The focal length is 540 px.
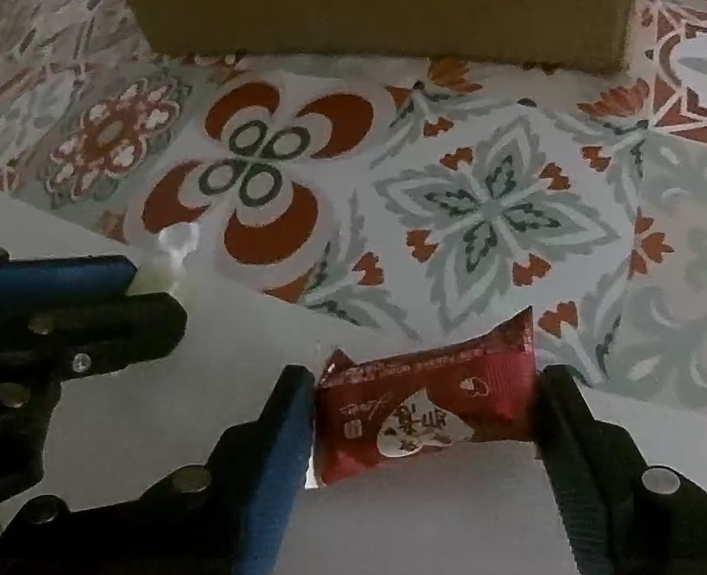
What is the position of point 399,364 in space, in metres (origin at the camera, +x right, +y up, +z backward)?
(0.010, -0.016, -0.112)

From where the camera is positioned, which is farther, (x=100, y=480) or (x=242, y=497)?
(x=100, y=480)

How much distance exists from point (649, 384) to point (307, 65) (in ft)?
0.595

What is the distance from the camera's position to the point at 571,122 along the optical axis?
169 millimetres

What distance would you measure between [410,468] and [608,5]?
0.156 metres

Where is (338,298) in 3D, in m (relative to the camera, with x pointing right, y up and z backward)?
(-0.004, -0.003, -0.157)

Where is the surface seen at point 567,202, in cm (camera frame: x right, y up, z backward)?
(6.5, 2.5, -15.4)

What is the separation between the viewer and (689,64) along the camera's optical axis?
0.561 feet

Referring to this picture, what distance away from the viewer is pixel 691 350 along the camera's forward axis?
122mm

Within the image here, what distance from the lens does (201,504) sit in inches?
2.91

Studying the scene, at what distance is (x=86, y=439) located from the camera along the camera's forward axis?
152 millimetres

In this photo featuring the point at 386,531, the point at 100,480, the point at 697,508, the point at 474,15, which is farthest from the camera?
the point at 474,15

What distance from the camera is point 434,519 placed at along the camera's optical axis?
120mm

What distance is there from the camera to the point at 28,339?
98 millimetres

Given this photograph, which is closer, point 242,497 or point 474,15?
point 242,497

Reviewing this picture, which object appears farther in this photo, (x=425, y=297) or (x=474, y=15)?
(x=474, y=15)

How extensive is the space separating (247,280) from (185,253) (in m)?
0.027

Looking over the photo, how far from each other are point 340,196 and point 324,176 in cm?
1.2

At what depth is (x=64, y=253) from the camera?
195mm

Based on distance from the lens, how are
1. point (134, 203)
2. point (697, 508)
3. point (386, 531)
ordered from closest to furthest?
point (697, 508) → point (386, 531) → point (134, 203)

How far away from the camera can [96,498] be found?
5.56 inches

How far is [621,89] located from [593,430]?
142 millimetres

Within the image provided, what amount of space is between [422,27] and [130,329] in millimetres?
147
